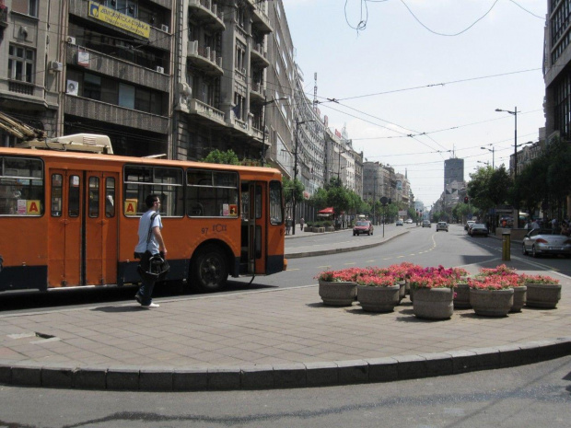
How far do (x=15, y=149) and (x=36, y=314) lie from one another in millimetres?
3159

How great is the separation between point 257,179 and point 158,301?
13.0ft

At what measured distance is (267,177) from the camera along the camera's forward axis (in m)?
13.0

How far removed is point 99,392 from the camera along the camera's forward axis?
199 inches

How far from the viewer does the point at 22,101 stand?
25.7 meters

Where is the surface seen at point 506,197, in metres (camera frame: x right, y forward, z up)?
(24.23, 57.69, 1.81)

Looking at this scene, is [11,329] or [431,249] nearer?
[11,329]

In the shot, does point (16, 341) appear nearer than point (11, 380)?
No

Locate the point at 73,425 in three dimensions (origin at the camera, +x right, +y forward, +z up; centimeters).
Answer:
(-170, 423, -170)

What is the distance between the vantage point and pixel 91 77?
30734 millimetres

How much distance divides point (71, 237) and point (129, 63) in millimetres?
24922

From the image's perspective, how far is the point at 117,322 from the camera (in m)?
7.88

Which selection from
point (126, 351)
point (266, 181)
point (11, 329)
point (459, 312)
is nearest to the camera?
point (126, 351)

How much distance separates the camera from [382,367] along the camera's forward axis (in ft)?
17.8

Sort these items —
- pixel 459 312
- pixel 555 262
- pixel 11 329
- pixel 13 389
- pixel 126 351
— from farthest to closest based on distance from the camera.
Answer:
pixel 555 262 → pixel 459 312 → pixel 11 329 → pixel 126 351 → pixel 13 389

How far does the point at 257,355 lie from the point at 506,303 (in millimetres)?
4559

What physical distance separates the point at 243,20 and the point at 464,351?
43936 mm

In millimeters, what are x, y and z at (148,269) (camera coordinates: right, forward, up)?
(-2350, 9062, -950)

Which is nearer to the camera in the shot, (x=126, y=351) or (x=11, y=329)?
(x=126, y=351)

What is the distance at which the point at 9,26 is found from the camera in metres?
25.4

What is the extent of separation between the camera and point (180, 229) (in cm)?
1147

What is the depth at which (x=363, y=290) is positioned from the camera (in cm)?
872

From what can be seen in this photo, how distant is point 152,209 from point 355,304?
404 centimetres
